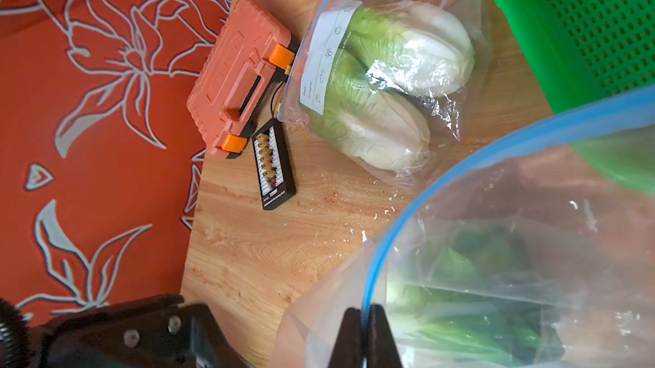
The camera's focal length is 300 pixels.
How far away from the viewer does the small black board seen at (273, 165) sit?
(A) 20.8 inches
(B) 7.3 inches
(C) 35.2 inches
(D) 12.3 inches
(A)
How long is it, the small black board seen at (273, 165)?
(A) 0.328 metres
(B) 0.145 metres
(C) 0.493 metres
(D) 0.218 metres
(B)
